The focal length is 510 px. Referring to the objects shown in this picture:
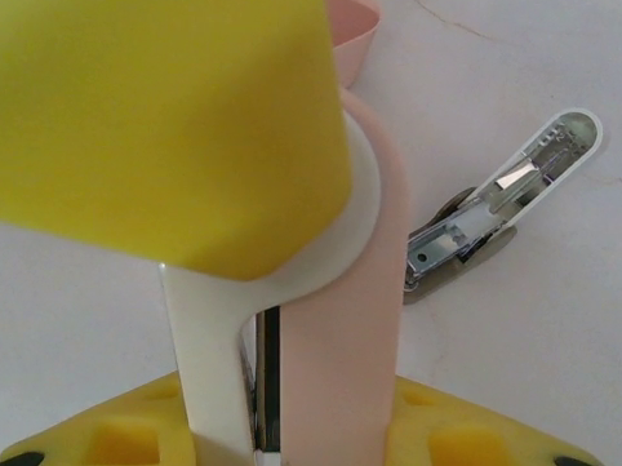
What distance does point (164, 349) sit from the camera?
8.27 inches

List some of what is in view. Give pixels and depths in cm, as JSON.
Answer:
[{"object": "counter", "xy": [601, 360], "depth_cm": 22.3}, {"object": "stapler", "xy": [511, 195], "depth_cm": 22.2}]

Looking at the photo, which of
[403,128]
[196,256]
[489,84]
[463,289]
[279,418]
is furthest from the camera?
[489,84]

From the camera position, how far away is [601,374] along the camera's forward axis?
0.22 meters

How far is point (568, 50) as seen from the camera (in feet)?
1.06

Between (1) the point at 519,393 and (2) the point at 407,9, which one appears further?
(2) the point at 407,9

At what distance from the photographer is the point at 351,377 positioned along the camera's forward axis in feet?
0.22

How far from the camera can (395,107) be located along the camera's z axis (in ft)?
0.94

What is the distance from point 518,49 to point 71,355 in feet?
1.00

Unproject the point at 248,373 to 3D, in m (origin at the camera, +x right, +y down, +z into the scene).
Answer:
(-0.009, 0.019, 0.069)

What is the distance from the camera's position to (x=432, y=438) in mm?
71

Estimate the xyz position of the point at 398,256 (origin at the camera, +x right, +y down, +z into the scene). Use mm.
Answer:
(10, 3, 61)

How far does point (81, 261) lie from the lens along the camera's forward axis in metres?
0.23

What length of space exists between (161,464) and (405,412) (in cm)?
3.5

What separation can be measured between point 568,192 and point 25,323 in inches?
10.53

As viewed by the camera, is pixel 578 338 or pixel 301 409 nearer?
pixel 301 409

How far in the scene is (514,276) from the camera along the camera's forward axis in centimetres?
24.0
